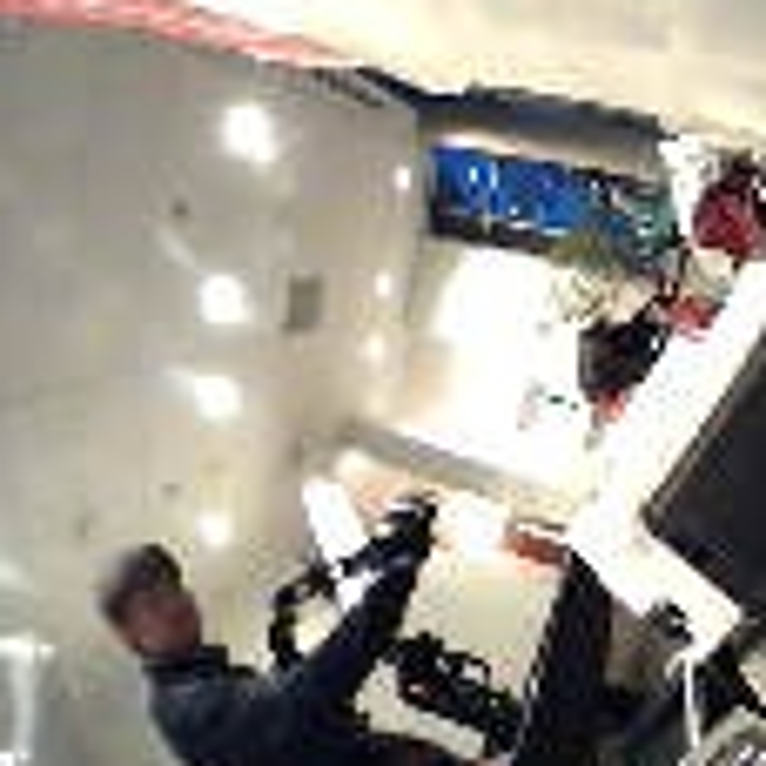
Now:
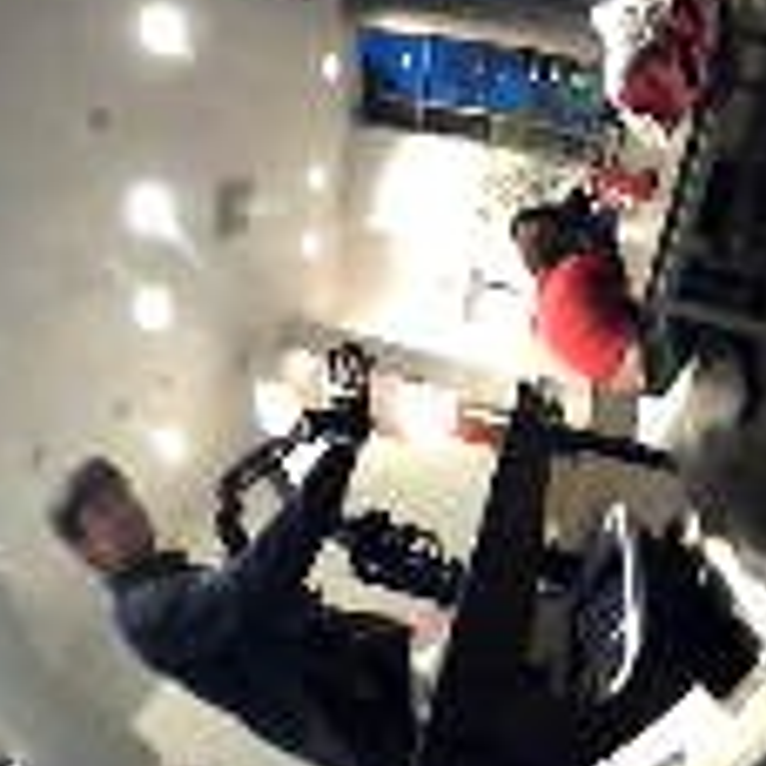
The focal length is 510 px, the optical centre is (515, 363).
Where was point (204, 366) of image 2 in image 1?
[260, 457]
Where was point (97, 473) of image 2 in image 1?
[150, 561]
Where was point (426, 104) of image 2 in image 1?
[493, 219]
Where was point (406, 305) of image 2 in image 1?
[464, 414]
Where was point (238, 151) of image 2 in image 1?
[308, 252]
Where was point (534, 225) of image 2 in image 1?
[594, 345]
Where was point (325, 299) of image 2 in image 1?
[385, 402]
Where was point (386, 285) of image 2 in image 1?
[445, 393]
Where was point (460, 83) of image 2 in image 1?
[526, 201]
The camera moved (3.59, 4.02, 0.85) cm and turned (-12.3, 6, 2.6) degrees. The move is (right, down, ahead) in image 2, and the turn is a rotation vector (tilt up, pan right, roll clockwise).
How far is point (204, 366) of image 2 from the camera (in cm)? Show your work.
Match in image 1: (260, 457)
Lens distortion: too large to triangulate
Depth by eye ≈ 467.2 cm
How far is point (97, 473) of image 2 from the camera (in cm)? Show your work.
Match in image 1: (150, 561)
Lens distortion: too large to triangulate
Depth by eye ≈ 83.0 cm
